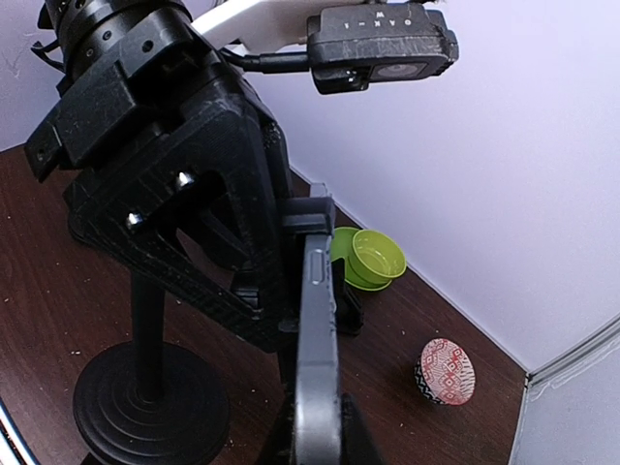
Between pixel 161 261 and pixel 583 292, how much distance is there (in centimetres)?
72.4

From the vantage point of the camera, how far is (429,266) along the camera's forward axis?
0.686 meters

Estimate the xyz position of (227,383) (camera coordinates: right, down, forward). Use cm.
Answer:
(-11.2, 19.6, 38.0)

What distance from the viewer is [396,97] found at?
23.15 inches

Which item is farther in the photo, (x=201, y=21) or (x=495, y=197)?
(x=495, y=197)

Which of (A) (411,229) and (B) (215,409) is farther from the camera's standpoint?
(A) (411,229)

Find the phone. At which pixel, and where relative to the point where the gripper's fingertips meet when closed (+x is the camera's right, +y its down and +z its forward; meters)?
(317, 334), offset (-0.001, -0.031, -0.021)

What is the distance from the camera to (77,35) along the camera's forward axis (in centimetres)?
8.5

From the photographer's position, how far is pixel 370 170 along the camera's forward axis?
680mm

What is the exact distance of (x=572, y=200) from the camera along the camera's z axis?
0.466 meters

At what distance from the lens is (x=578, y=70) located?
0.379 meters

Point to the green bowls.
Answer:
(373, 257)

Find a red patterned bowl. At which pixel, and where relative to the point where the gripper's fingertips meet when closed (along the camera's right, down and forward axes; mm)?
(446, 371), offset (225, 189, 410)

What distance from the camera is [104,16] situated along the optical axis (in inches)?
3.29

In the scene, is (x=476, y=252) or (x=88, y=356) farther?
(x=476, y=252)

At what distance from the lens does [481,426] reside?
18.25 inches

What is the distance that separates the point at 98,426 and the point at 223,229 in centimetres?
15.1

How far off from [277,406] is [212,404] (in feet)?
0.715

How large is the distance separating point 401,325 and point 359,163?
345mm

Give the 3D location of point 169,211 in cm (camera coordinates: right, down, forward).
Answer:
(-4.3, -0.5, 9.1)
